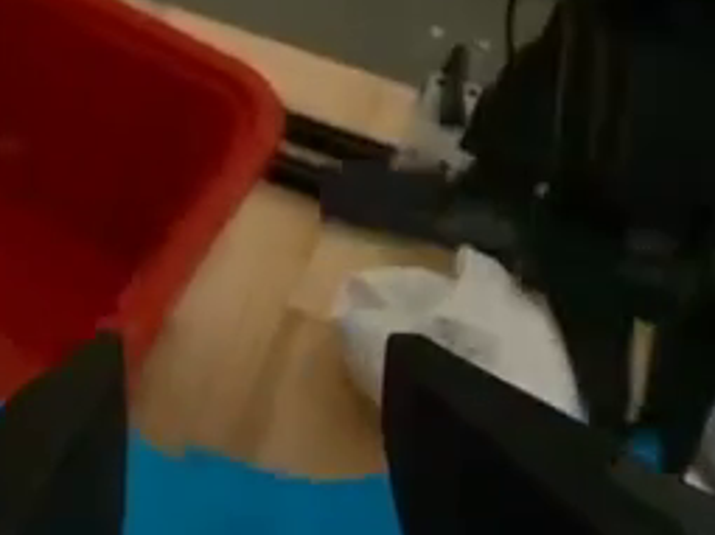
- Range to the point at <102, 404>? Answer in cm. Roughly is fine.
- 8 cm
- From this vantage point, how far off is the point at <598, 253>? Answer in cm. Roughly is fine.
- 25 cm
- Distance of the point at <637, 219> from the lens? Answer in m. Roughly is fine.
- 0.25 m
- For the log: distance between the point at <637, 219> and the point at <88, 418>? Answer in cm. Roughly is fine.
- 20 cm
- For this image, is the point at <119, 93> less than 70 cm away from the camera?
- yes
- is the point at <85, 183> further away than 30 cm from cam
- yes
